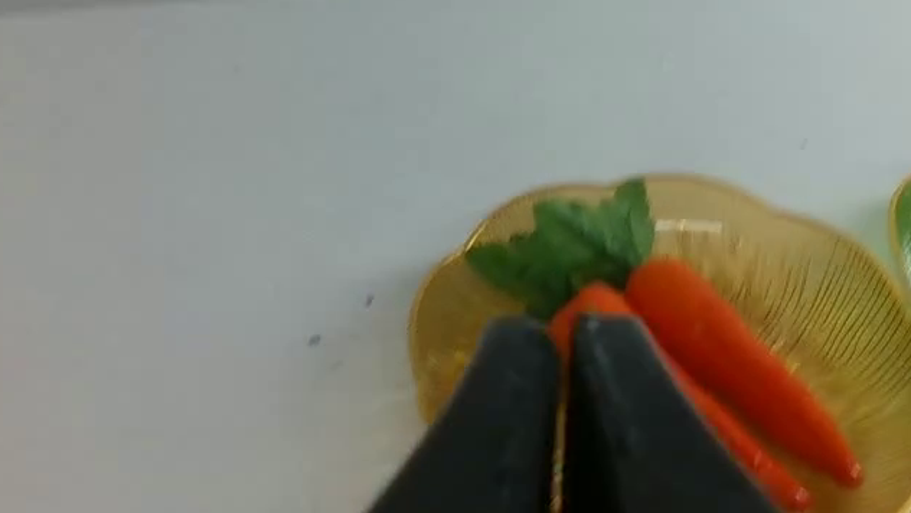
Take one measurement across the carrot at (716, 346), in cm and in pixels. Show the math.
True size ≈ 13.5 cm
Edges: (637, 267), (856, 486)
Size in the image = √((856 − 637)² + (486 − 267)²) = 310 px
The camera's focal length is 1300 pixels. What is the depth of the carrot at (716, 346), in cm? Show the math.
Depth = focal length × true size / size in the image = 1300 × 13.5 / 310 = 56.6 cm
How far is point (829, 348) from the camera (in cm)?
64.3
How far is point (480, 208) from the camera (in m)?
0.733
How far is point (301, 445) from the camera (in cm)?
58.7
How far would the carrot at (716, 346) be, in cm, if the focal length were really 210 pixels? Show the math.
Depth = focal length × true size / size in the image = 210 × 13.5 / 310 = 9.1 cm
